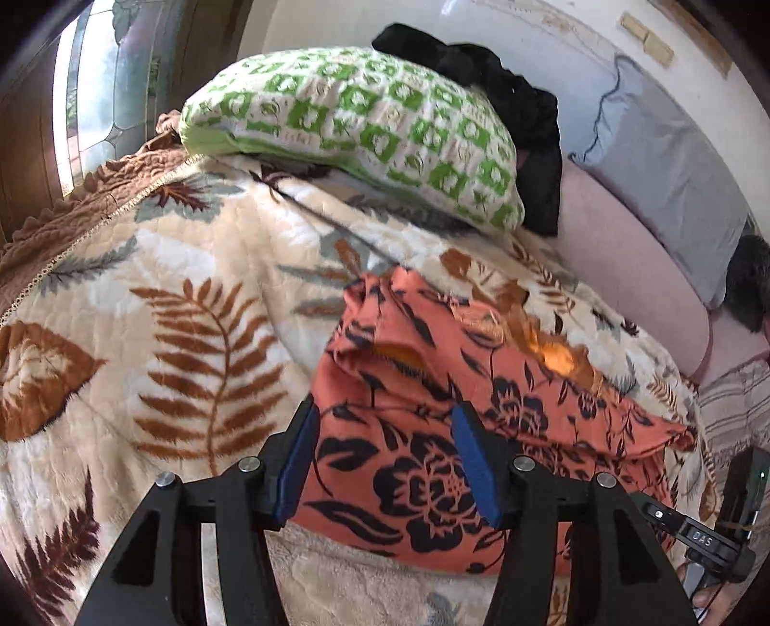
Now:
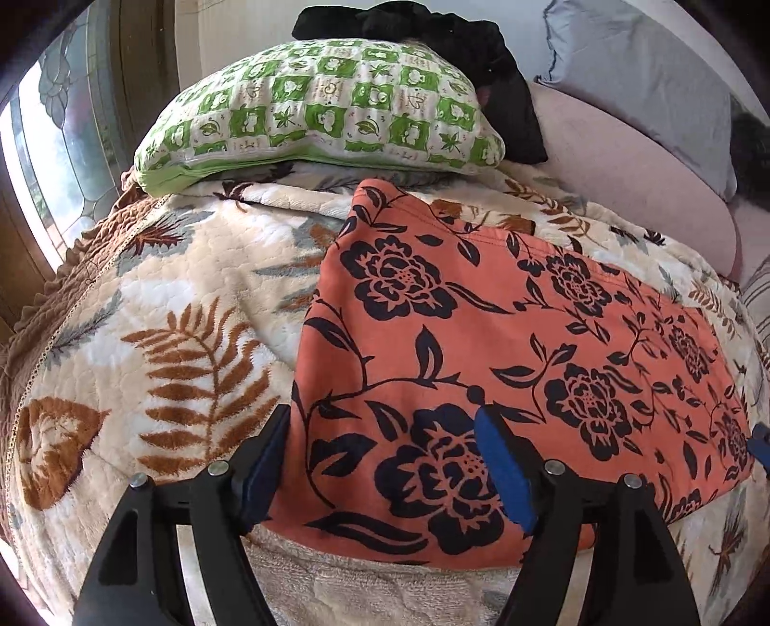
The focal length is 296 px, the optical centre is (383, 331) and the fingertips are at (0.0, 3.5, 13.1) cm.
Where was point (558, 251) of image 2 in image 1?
[542, 325]
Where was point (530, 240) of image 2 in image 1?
[521, 310]
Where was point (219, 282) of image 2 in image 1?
[244, 267]
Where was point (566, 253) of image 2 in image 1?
[549, 328]
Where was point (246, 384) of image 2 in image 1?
[255, 373]
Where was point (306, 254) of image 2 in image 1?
[329, 265]
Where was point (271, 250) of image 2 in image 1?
[296, 250]
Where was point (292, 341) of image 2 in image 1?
[305, 345]
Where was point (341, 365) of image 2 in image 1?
[359, 380]
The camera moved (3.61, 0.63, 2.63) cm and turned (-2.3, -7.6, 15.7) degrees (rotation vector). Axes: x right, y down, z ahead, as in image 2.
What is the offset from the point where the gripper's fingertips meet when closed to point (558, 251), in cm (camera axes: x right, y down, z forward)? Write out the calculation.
Match in image 1: (542, 325)
Lens distortion: too large to triangulate
Depth by eye ≈ 24.7 cm
Right of the camera ≈ 17.2 cm
Down from the camera ≈ -7.9 cm
From the fingertips = (right, down, depth) - fingertips = (17.2, -7.9, 24.7) - (0.0, 3.5, 13.1) = (17.2, -11.4, 11.6) cm
Is that point where the fingertips would close? no
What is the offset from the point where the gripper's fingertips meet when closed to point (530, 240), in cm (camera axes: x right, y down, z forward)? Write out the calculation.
Match in image 1: (521, 310)
Lens distortion: too large to triangulate
Depth by eye ≈ 24.7 cm
Right of the camera ≈ 13.9 cm
Down from the camera ≈ -8.6 cm
From the fingertips = (right, down, depth) - fingertips = (13.9, -8.6, 24.7) - (0.0, 3.5, 13.1) = (13.9, -12.1, 11.6) cm
Is that point where the fingertips would close? no
